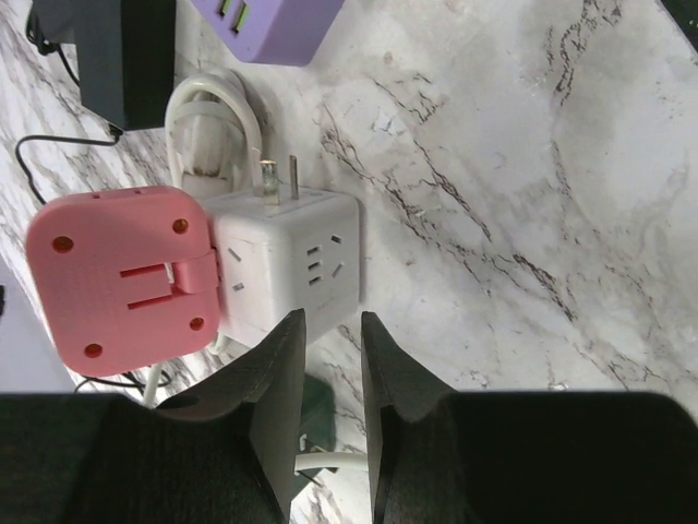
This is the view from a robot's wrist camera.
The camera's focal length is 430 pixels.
Input: In image coordinates, must the white cube-shaped socket adapter located at (289, 253) move up or down to reach the purple power strip located at (265, 32)?
Output: up
Input: Is the claw hovering to the right of the purple power strip located at (265, 32)? True or false?
Output: true
Input: In the camera image, which side of the hand is the white cube-shaped socket adapter located at (289, 253) on: right or left?
Output: left
